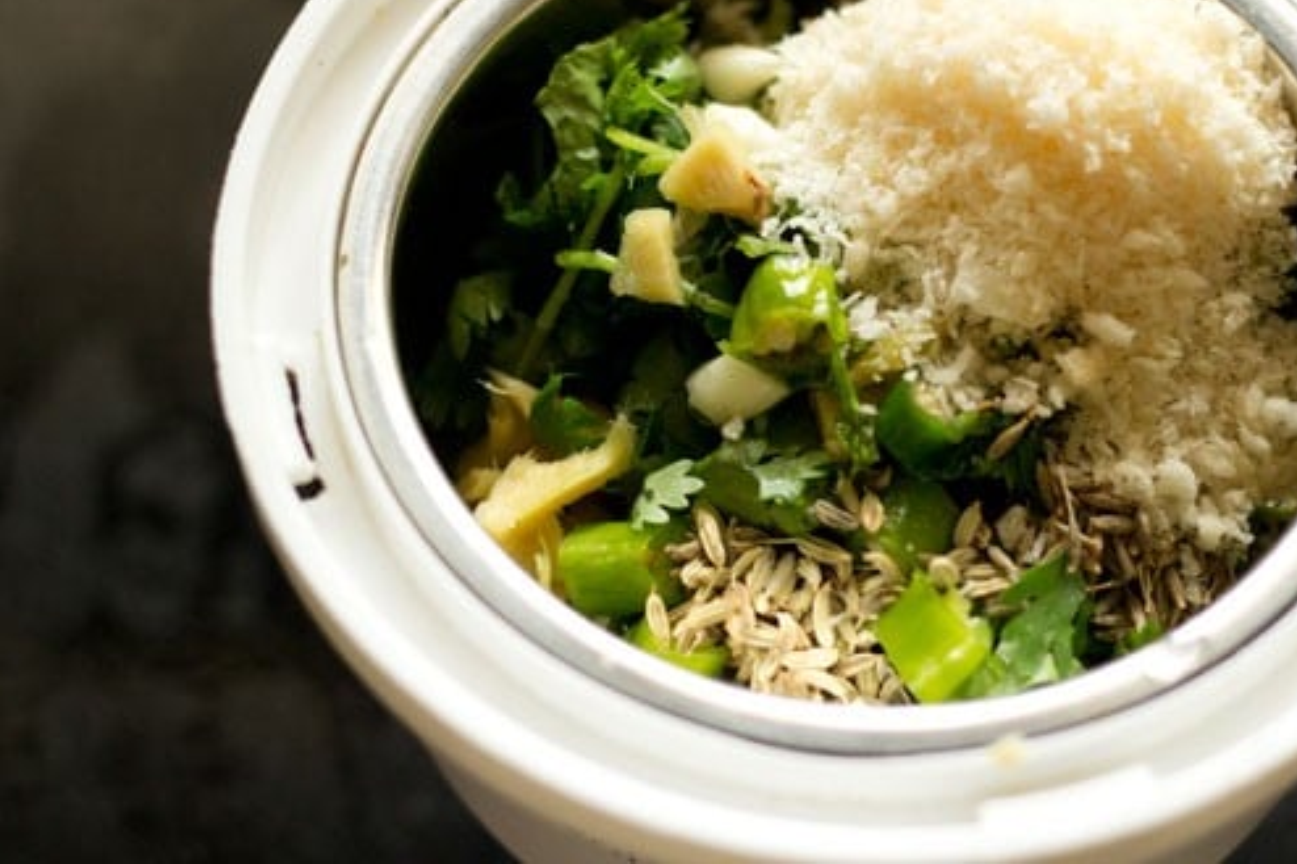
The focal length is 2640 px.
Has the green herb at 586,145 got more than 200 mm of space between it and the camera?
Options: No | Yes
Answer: Yes
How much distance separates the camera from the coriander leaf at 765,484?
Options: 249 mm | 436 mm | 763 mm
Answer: 249 mm
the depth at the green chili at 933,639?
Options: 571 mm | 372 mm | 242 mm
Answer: 242 mm
